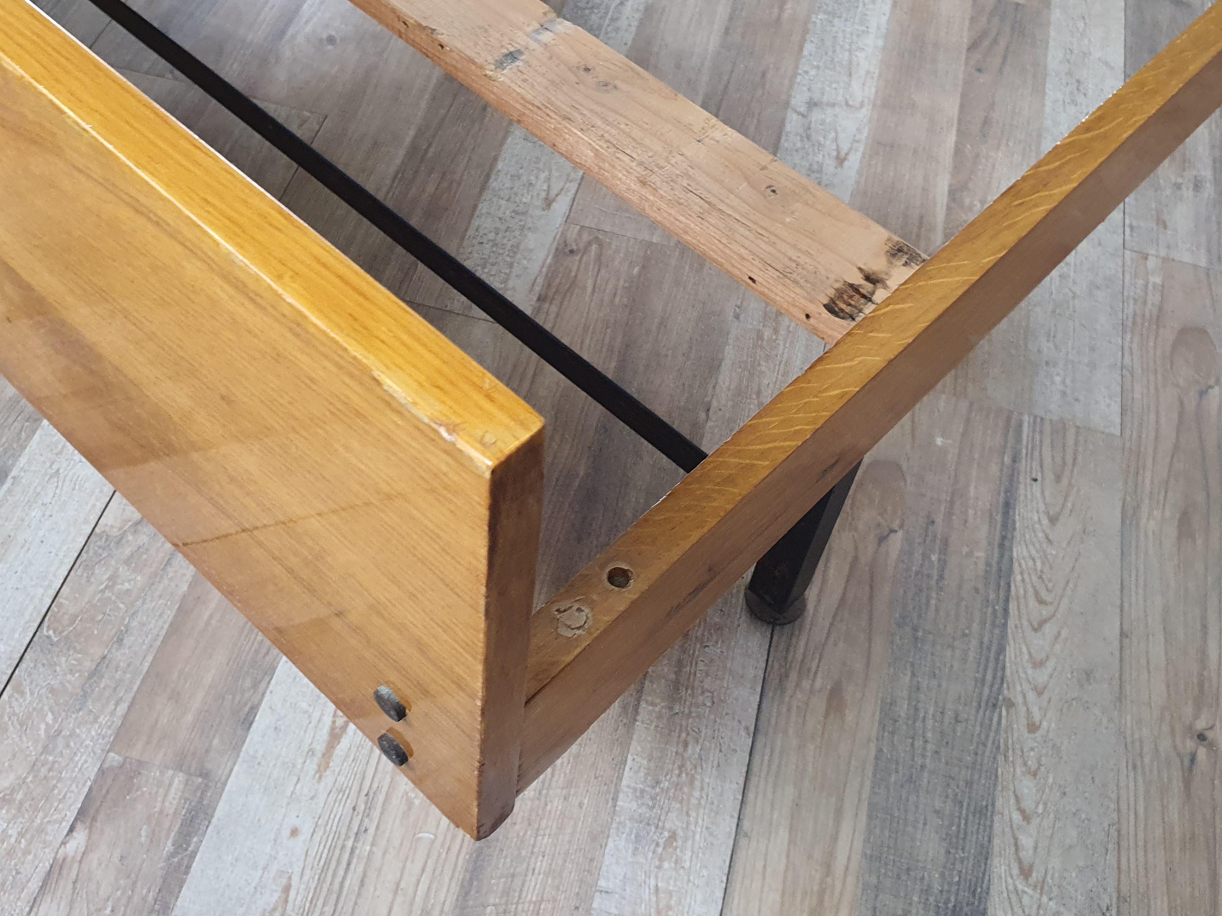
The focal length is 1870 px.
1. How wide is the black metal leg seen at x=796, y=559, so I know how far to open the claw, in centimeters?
Approx. 2.9 cm.
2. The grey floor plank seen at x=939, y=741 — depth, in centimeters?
Approx. 109.1 cm.
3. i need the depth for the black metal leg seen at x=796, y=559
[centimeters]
Approx. 105.6 cm.
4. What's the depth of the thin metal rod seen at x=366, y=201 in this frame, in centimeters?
Approx. 117.4 cm.
